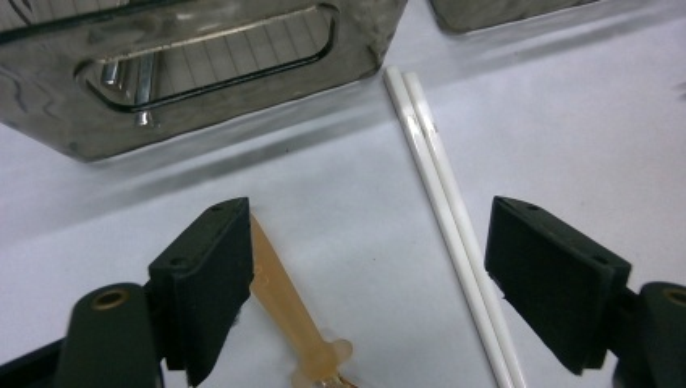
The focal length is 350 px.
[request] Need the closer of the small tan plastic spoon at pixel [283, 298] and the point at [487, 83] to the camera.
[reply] The small tan plastic spoon at pixel [283, 298], it seems.
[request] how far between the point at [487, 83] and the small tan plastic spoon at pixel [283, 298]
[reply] I get 149 mm.
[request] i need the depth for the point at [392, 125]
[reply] I'd estimate 175 mm.
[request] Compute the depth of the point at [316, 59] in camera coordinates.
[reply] About 142 mm from the camera.
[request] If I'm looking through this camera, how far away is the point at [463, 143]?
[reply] Depth: 176 mm.
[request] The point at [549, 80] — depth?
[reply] 190 mm from the camera.
